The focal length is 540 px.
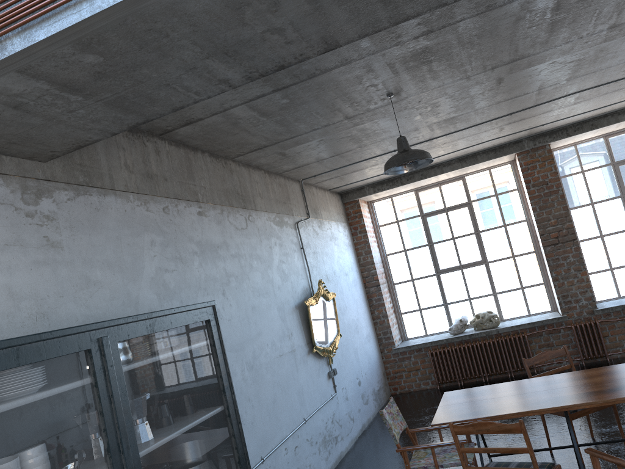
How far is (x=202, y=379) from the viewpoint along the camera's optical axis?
143 inches

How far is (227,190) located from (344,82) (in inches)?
75.9

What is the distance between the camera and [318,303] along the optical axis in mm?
7443

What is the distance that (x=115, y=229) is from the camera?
4.06 meters

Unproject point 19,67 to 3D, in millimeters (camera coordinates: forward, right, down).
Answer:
(2349, -1273, -724)

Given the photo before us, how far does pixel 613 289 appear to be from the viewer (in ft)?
31.3

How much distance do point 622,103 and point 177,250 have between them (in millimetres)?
7283

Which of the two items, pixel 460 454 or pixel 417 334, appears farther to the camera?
pixel 417 334

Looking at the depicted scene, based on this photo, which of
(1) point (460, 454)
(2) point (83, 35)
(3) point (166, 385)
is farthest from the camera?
(1) point (460, 454)

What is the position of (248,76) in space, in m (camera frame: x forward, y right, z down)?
(2.99, -0.35, -0.88)

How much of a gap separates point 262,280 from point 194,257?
4.43ft

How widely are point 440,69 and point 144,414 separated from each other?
3.83 meters

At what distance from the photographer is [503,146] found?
940cm

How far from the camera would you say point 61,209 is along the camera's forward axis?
3.61 meters

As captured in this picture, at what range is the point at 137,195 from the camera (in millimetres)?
4418

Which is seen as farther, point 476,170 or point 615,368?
point 476,170

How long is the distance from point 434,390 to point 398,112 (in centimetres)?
561

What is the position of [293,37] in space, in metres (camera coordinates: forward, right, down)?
(2.67, -0.09, -0.97)

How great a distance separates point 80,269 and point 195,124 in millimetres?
1825

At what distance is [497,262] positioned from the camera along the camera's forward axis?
10217 mm

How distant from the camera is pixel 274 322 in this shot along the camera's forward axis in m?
6.21

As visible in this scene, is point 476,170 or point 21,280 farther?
point 476,170

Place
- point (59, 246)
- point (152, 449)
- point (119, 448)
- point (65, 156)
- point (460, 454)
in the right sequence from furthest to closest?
1. point (460, 454)
2. point (65, 156)
3. point (59, 246)
4. point (152, 449)
5. point (119, 448)
